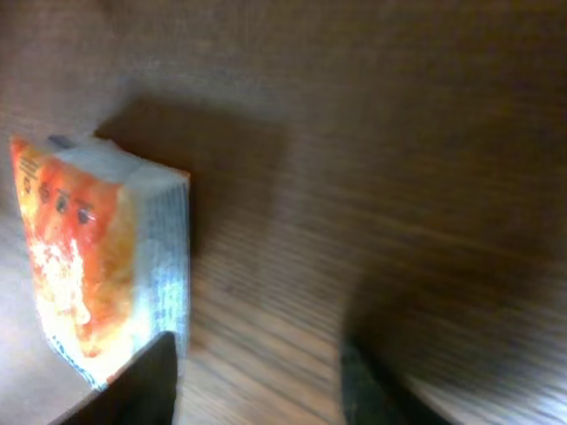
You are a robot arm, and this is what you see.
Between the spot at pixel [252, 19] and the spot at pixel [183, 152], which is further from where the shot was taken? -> the spot at pixel [183, 152]
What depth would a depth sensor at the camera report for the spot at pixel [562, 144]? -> 6 centimetres
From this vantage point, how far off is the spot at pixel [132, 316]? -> 10 centimetres
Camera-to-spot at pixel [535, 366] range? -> 8 centimetres
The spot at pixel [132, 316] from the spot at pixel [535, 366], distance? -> 9 centimetres
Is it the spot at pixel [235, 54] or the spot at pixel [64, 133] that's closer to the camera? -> the spot at pixel [235, 54]
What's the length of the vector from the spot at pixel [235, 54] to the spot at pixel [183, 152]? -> 3 centimetres
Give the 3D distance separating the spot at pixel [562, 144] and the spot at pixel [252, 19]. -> 6 centimetres
